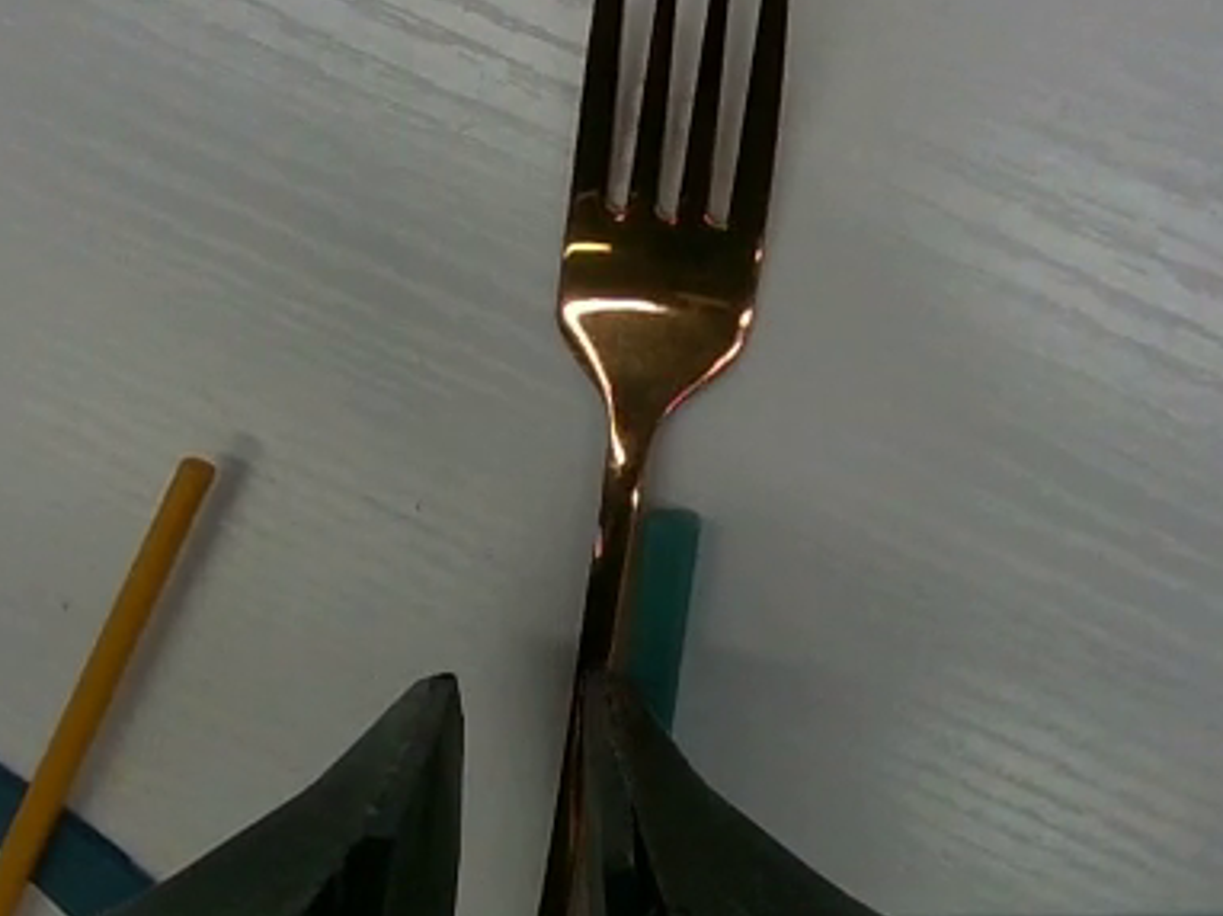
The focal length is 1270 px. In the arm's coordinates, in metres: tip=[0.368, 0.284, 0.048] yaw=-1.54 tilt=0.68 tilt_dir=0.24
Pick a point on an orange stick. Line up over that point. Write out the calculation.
Orange stick: pixel (104, 693)
Going straight down, the gripper lands at: (549, 654)
Error right in the image: about -0.062 m
Error up in the image: about -0.008 m
Image right, in the arm's axes = (cos(yaw), sin(yaw)) = (cos(-1.54), sin(-1.54)) = (0.031, -1.000)
Image up, in the arm's axes = (-sin(yaw), cos(yaw)) = (1.000, 0.031)
Move = error right * image right + error up * image up = -0.062 * (0.031, -1.000) + (-0.008) * (1.000, 0.031) = (-0.010, 0.062) m
New position = tip + move = (0.368, 0.284) + (-0.010, 0.062) = (0.358, 0.346) m
Distance to move = sqrt((-0.010)^2 + 0.062^2) = 0.063 m
Lined up before moving (within 0.02 m)? 0.063 >= 0.02, so no
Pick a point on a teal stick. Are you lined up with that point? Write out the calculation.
Teal stick: pixel (664, 597)
Going straight down, the gripper lands at: (549, 654)
Error right in the image: about 0.015 m
Error up in the image: about 0.009 m
Image right, in the arm's axes = (cos(yaw), sin(yaw)) = (cos(-1.54), sin(-1.54)) = (0.031, -1.000)
Image up, in the arm's axes = (-sin(yaw), cos(yaw)) = (1.000, 0.031)
Move = error right * image right + error up * image up = 0.015 * (0.031, -1.000) + 0.009 * (1.000, 0.031) = (0.009, -0.015) m
New position = tip + move = (0.368, 0.284) + (0.009, -0.015) = (0.377, 0.269) m
Distance to move = sqrt(0.009^2 + (-0.015)^2) = 0.017 m
Lined up (within 0.02 m)? 0.017 < 0.02, so yes
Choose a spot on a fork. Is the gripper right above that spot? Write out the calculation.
Fork: pixel (664, 302)
Going straight down, the gripper lands at: (549, 654)
Error right in the image: about 0.015 m
Error up in the image: about 0.046 m
Image right, in the arm's axes = (cos(yaw), sin(yaw)) = (cos(-1.54), sin(-1.54)) = (0.031, -1.000)
Image up, in the arm's axes = (-sin(yaw), cos(yaw)) = (1.000, 0.031)
Move = error right * image right + error up * image up = 0.015 * (0.031, -1.000) + 0.046 * (1.000, 0.031) = (0.046, -0.014) m
New position = tip + move = (0.368, 0.284) + (0.046, -0.014) = (0.414, 0.270) m
Distance to move = sqrt(0.046^2 + (-0.014)^2) = 0.048 m
Lined up (within 0.02 m)? 0.048 >= 0.02, so no
